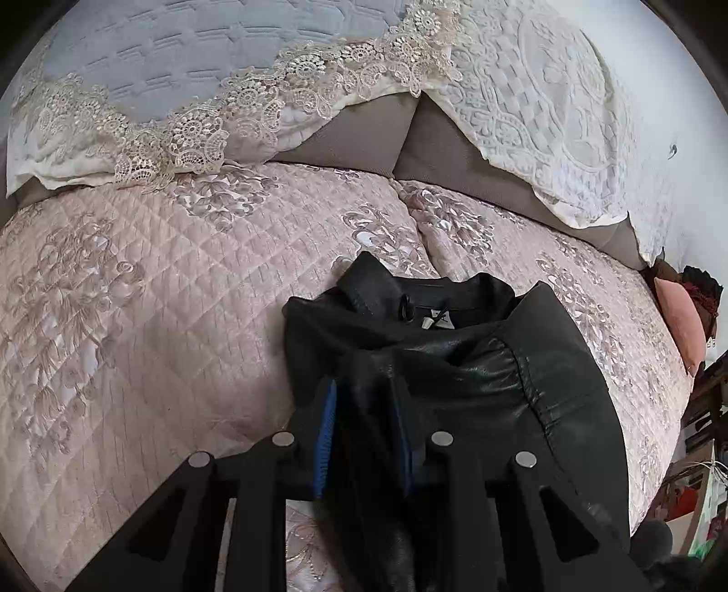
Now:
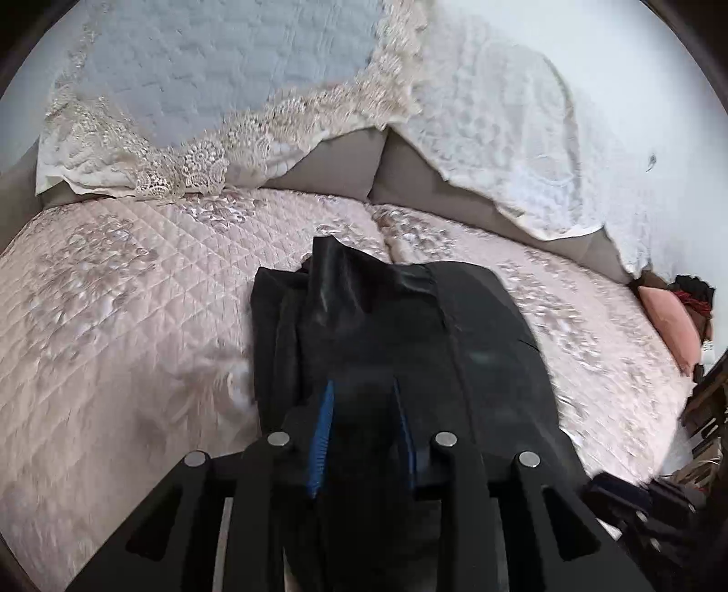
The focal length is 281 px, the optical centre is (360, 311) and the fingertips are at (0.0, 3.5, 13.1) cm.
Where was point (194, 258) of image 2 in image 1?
[193, 274]
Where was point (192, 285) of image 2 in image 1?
[194, 319]
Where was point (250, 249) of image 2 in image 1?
[264, 256]
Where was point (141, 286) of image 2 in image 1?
[129, 324]
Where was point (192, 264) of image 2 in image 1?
[190, 284]
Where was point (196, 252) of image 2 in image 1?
[194, 265]
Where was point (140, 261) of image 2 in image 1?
[123, 283]
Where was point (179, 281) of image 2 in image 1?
[177, 313]
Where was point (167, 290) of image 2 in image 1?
[162, 329]
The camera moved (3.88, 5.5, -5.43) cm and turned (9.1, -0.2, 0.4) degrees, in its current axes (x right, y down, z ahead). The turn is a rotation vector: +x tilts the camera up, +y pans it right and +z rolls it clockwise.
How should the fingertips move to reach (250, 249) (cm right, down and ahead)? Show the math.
Same point in image 1: (264, 256)
Lens distortion: small
With the camera's turn undone = (264, 256) rotated by (-9.1, 0.2, -0.4) degrees = (267, 302)
Shift in y = 302 − 249 = 53 px
Pixels from centre = 302 − 311 = -9 px
Depth = (focal length × move down − pixels from centre × move ahead) ÷ shift = (281 × 5.5 − (-9) × (-5.43)) ÷ 53 = (1545.5 − 48.87) ÷ 53 = 1496.63 ÷ 53 = 28.2 cm
Right of the camera ≈ -12.0 cm
Down from the camera ≈ -6.7 cm
Offset = (right, down, depth) − fingertips = (-12.0, -6.7, 28.2) − (0.0, 3.5, 13.1) = (-12.0, -10.2, 15.1) cm
Between the fingers? no
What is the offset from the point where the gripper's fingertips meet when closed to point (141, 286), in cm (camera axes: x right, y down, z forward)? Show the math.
Same point in image 1: (129, 324)
Lens distortion: too large to triangulate
Estimated depth ≈ 19.5 cm
Right of the camera ≈ -19.7 cm
Down from the camera ≈ -2.2 cm
Offset = (right, down, depth) − fingertips = (-19.7, -2.2, 19.5) − (0.0, 3.5, 13.1) = (-19.7, -5.7, 6.4) cm
Between the fingers? no
